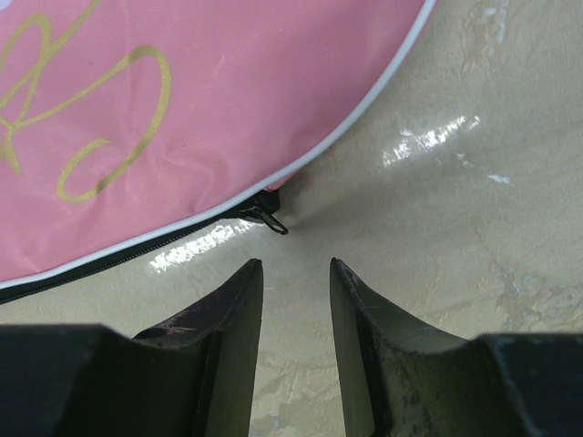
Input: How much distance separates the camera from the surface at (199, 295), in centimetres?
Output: 18.5 centimetres
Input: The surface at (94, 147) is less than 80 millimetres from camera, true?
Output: No
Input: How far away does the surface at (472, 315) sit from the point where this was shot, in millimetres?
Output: 175 millimetres
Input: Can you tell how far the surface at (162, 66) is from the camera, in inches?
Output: 5.5 inches
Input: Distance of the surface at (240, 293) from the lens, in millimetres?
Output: 102 millimetres
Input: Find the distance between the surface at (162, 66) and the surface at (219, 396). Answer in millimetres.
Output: 126 millimetres
